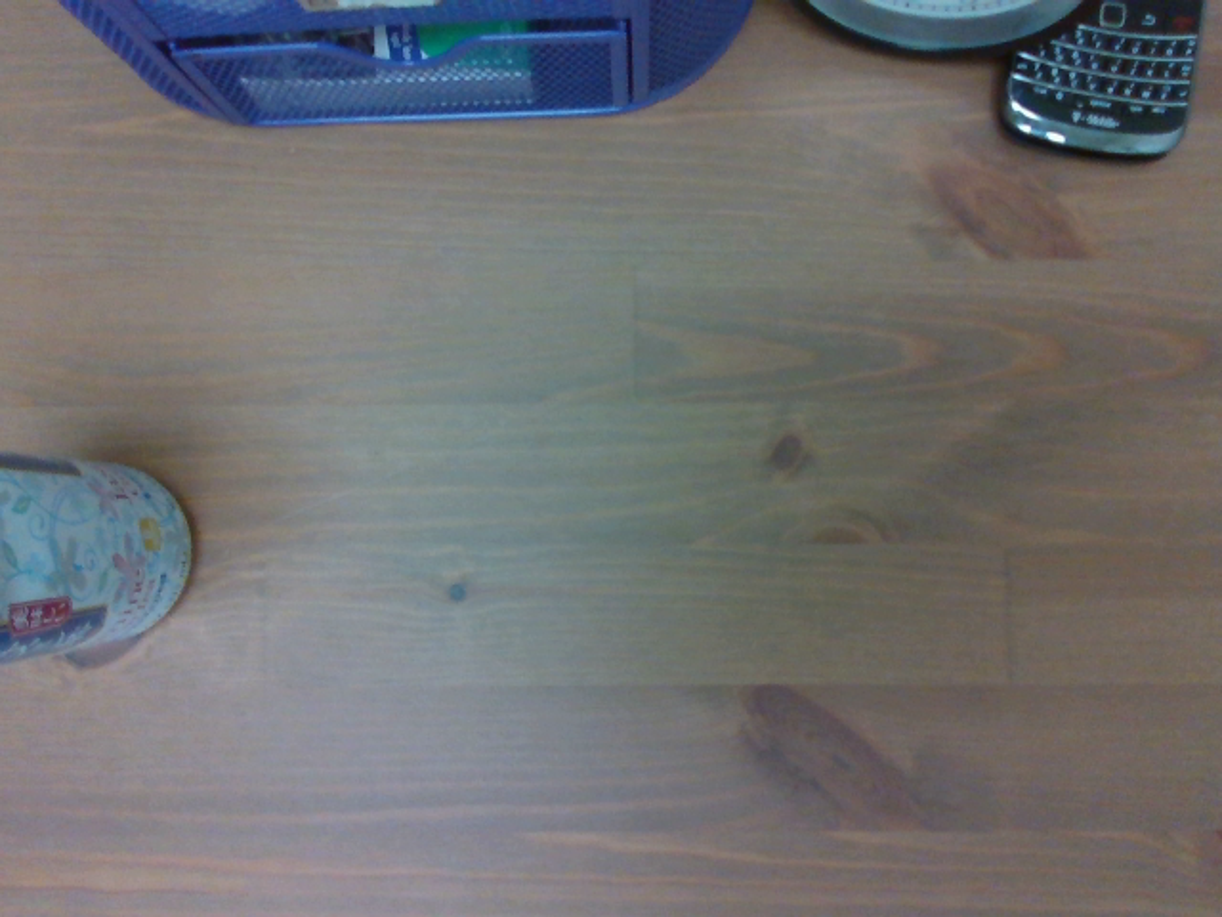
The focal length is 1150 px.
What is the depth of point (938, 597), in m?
0.371
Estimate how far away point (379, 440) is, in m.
0.374
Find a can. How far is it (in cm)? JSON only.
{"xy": [79, 558], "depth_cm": 30.2}
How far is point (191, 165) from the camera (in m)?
0.378
